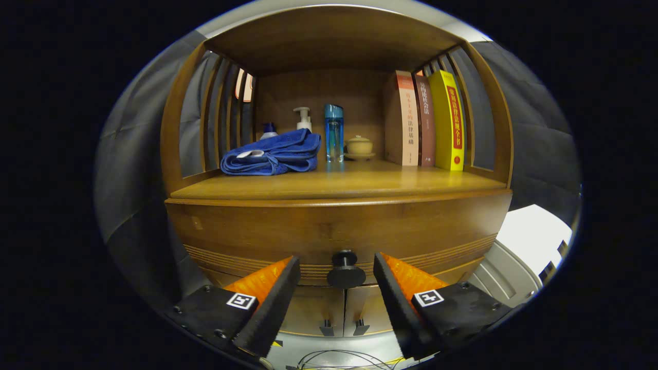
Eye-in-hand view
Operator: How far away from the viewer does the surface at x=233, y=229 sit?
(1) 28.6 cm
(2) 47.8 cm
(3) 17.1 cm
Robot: 3
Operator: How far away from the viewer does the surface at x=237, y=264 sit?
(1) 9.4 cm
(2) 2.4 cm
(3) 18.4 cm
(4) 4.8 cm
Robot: 3
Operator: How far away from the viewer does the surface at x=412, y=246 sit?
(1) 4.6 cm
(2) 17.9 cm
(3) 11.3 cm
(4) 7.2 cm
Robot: 2
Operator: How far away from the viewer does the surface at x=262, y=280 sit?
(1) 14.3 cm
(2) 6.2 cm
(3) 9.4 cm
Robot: 3
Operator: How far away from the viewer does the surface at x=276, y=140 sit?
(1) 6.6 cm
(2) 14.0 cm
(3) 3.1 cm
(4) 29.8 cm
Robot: 4
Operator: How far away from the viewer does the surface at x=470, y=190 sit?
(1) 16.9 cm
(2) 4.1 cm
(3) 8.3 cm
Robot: 1
